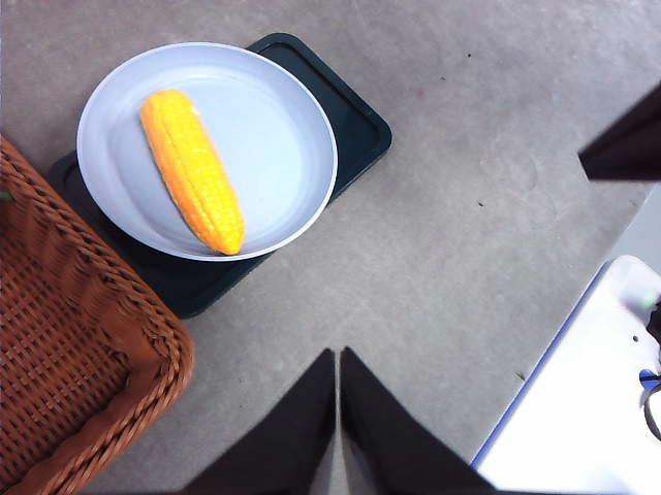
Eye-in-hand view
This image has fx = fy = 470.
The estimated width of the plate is 8.0 inches.
